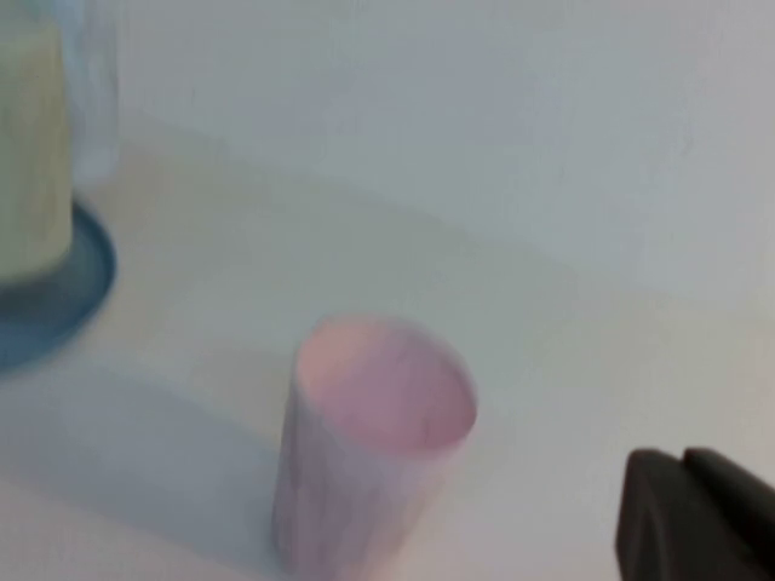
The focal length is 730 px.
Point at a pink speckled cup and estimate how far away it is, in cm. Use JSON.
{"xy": [380, 412], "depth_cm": 34.7}
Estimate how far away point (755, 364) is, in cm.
62.0
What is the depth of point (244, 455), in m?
0.368
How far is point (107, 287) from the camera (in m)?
0.424
